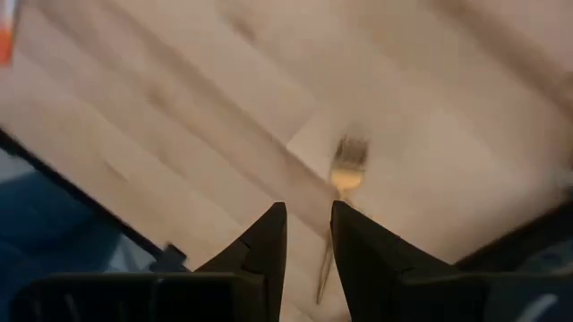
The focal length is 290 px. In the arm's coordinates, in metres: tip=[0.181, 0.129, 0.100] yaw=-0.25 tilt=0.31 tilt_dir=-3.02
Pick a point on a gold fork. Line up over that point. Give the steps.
Gold fork: at (351, 156)
Going straight down, the gripper lands at: (344, 123)
Gap right in the picture: about 0.008 m
Gap up in the picture: about -0.024 m
Picture right, in the arm's axes = (cos(yaw), sin(yaw)) = (cos(-0.25), sin(-0.25)) = (0.969, -0.247)
Picture up, in the arm's axes = (-sin(yaw), cos(yaw)) = (0.247, 0.969)
Move = gap right * picture right + gap up * picture up = 0.008 * (0.969, -0.247) + (-0.024) * (0.247, 0.969) = (0.002, -0.025) m
Target = tip + move = (0.181, 0.129) + (0.002, -0.025) = (0.183, 0.104) m
Distance to move = sqrt(0.002^2 + (-0.025)^2) = 0.025 m
Lined up before moving (within 0.02 m)? 0.025 >= 0.02, so no
